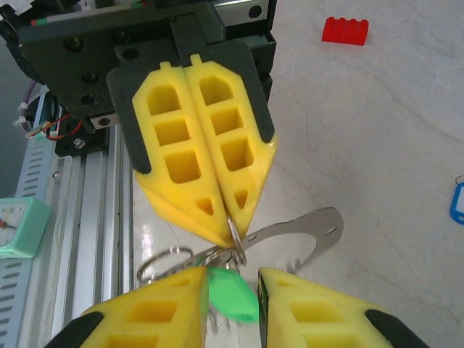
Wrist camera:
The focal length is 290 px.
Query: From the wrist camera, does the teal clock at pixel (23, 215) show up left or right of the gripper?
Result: left
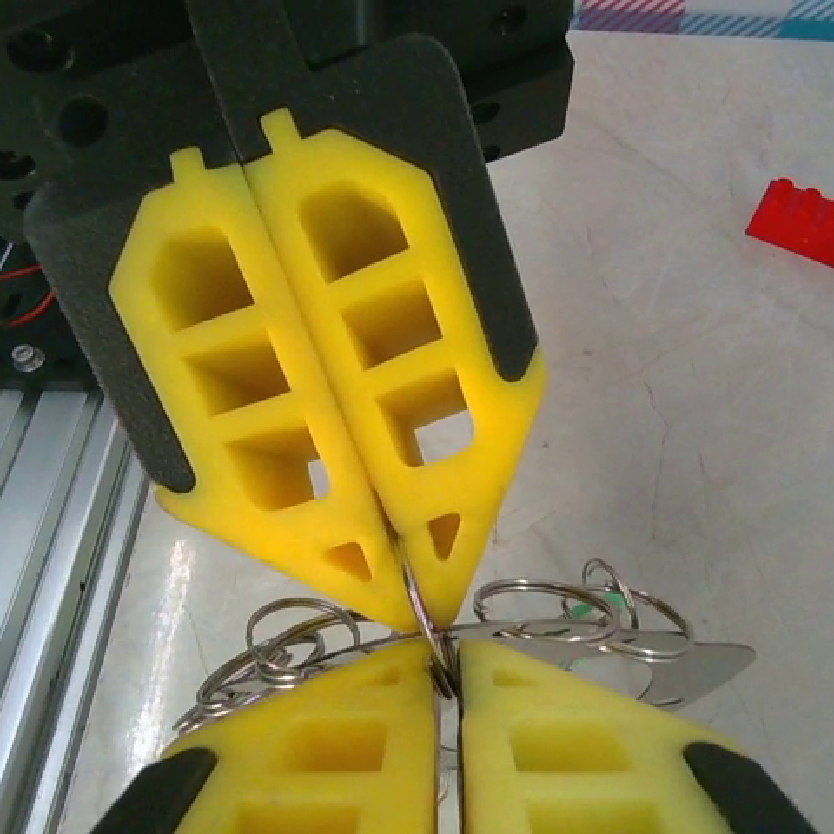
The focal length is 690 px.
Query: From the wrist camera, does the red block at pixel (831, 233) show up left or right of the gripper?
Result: right
